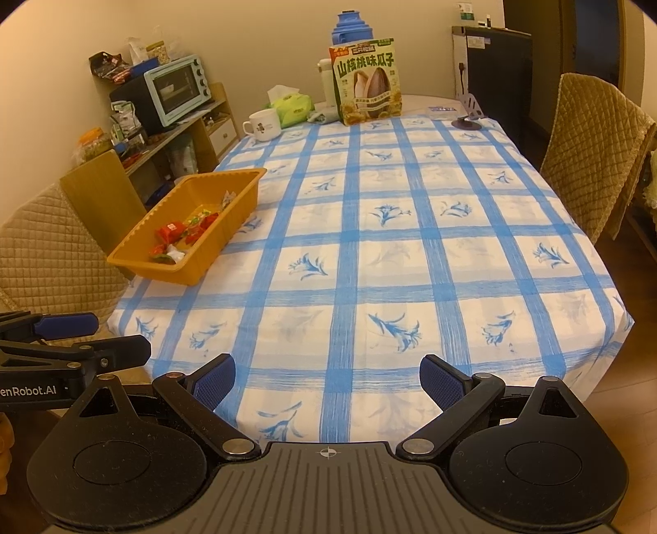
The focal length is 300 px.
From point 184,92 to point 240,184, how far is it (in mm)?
1150

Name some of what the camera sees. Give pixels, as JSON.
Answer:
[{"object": "orange tray", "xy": [136, 256]}]

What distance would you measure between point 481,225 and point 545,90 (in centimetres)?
219.7

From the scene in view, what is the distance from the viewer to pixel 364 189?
541 millimetres

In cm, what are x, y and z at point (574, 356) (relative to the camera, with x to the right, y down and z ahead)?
(28.0, 8.2, 25.8)

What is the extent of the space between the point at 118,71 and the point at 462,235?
62.52 inches

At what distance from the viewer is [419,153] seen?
617 mm

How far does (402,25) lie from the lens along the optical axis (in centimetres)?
102.5

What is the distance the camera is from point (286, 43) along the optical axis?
1.165m

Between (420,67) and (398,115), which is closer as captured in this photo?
(398,115)

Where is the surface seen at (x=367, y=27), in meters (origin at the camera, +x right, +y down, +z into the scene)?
(0.119, -0.774, 0.680)

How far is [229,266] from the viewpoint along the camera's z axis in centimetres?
45.9

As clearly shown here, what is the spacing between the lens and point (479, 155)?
58.4cm

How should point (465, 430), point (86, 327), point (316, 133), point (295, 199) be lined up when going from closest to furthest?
1. point (465, 430)
2. point (86, 327)
3. point (295, 199)
4. point (316, 133)

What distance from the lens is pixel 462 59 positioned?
94.4cm

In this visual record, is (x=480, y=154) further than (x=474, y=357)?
Yes

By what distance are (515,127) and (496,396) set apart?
4.600 ft

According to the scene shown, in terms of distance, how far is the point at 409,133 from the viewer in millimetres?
706
